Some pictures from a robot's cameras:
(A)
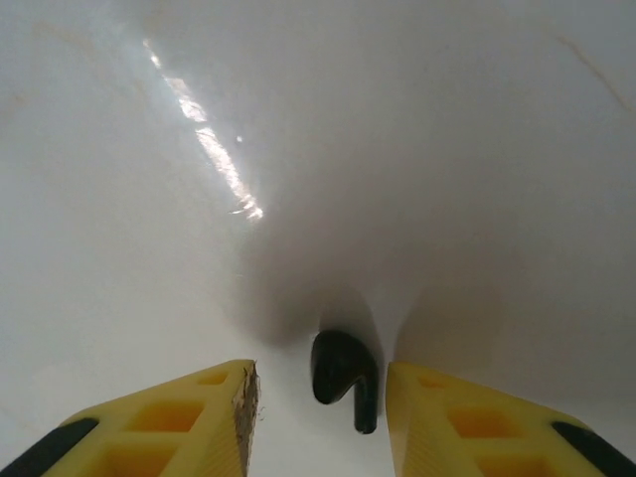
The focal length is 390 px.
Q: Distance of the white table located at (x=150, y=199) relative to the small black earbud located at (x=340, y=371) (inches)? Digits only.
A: 2.3
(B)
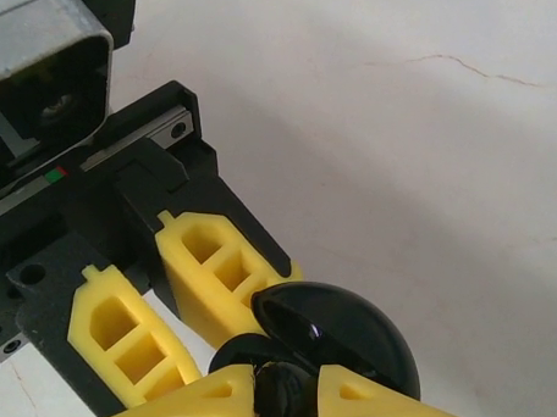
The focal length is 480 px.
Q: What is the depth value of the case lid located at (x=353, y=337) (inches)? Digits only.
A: 4.3
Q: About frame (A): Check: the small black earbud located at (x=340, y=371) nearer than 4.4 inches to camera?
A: Yes.
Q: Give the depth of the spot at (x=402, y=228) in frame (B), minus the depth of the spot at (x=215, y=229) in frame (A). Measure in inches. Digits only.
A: 7.4
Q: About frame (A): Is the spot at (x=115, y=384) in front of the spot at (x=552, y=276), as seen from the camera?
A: No.
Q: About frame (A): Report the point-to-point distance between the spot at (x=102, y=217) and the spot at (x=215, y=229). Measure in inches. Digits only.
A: 1.2
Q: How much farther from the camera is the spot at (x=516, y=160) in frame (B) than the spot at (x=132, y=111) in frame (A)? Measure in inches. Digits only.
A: 7.8
